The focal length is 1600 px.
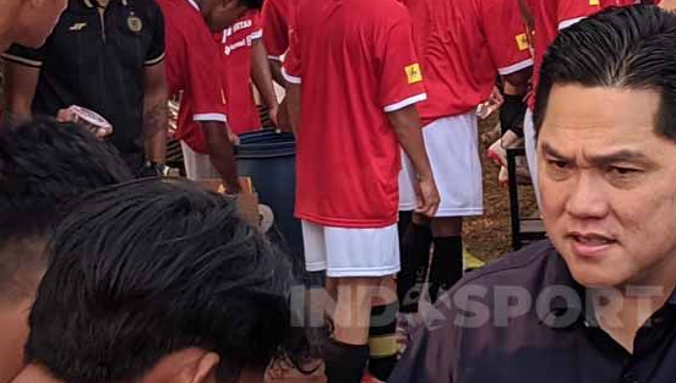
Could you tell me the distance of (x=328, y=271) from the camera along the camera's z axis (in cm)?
655

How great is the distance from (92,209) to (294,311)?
0.34 metres

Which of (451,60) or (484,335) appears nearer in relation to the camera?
(484,335)

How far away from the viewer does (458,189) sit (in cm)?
763

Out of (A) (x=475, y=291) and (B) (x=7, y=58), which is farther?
(B) (x=7, y=58)

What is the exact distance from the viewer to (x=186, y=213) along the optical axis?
219 centimetres

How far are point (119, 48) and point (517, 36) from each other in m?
2.76

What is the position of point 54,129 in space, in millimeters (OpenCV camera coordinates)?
(-518, -115, 2982)

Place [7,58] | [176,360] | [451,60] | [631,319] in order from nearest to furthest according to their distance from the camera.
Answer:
[176,360], [631,319], [7,58], [451,60]

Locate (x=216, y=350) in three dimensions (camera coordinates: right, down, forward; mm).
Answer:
(-161, 212, 2154)

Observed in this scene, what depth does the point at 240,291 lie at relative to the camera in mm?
2163

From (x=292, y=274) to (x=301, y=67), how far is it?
428 centimetres

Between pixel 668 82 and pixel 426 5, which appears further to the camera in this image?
pixel 426 5

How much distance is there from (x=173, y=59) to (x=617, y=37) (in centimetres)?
442

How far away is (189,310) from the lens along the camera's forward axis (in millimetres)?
2108

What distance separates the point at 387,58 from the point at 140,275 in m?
4.30

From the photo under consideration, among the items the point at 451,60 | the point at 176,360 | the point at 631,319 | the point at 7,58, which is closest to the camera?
the point at 176,360

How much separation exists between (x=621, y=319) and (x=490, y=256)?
6804 millimetres

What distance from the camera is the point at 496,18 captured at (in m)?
7.91

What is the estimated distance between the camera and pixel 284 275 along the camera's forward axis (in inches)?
88.7

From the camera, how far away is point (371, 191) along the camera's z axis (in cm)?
645

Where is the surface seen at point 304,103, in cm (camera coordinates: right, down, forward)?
(-14, -36, 648)

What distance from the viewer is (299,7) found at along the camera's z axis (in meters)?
6.59
